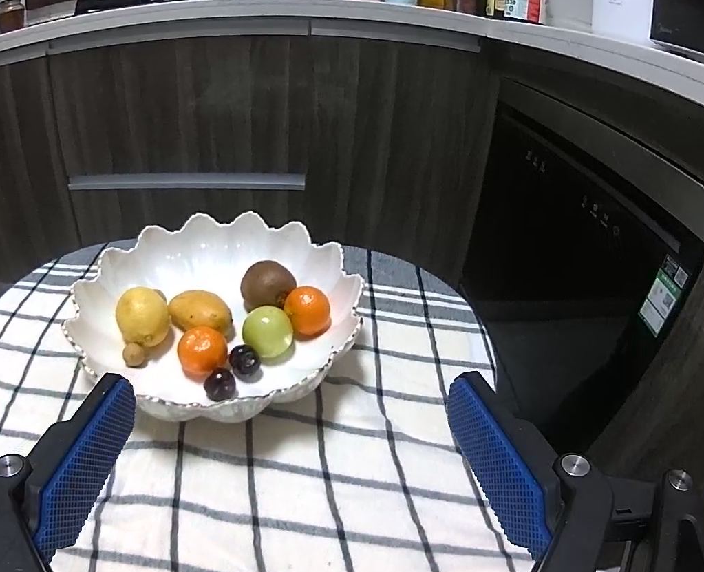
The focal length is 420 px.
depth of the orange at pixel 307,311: 401 millimeters
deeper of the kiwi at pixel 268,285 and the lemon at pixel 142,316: the kiwi
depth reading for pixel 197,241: 483 millimeters
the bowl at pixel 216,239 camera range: 490 millimeters
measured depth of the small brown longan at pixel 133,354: 353 millimeters
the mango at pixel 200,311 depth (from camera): 390 millimeters
